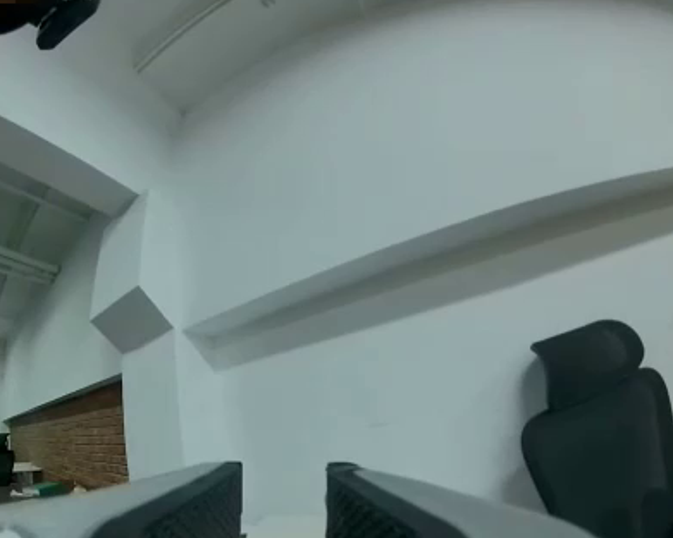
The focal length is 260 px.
How far is the spot at pixel (x=231, y=97) to the spot at pixel (x=279, y=322)?
A. 3.94 m
B. 0.88 m
C. 1.45 m
D. 2.39 m
=> C
Ranking the spot at pixel (x=231, y=97) and the spot at pixel (x=279, y=322) by distance from the camera, which comes out farther?
A. the spot at pixel (x=279, y=322)
B. the spot at pixel (x=231, y=97)
=> B
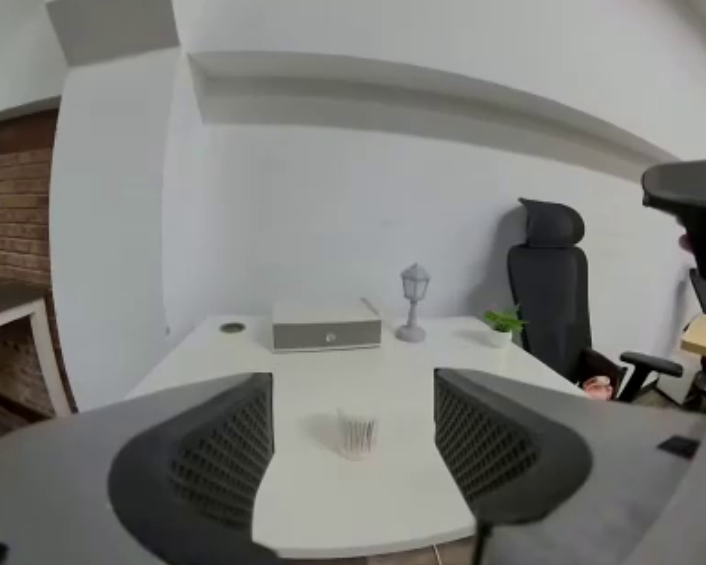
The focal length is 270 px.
How far is the spot at pixel (x=434, y=28) to the container @ (x=354, y=431)?
A. 0.44 m
B. 0.96 m
=> B
Ranking the container @ (x=354, y=431) and the spot at pixel (x=171, y=222) by distance from the camera, which comes out farther?
A. the spot at pixel (x=171, y=222)
B. the container @ (x=354, y=431)
=> A
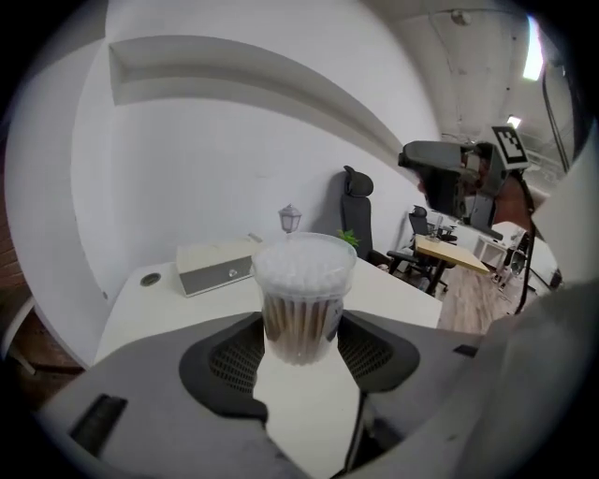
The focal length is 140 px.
How far is the spot at pixel (x=213, y=175) to the container @ (x=302, y=300)?
A. 0.57 m
B. 0.28 m
C. 0.40 m
=> A
Ranking the container @ (x=302, y=300) and the spot at pixel (x=409, y=202) by distance from the camera, which comes out farther?
A. the spot at pixel (x=409, y=202)
B. the container @ (x=302, y=300)
=> A
